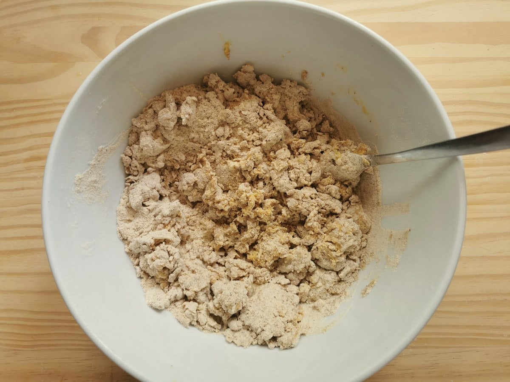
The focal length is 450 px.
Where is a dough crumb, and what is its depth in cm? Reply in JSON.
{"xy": [243, 209], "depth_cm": 25.8}
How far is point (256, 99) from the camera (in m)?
0.269
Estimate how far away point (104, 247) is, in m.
0.249
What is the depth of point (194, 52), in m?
0.251
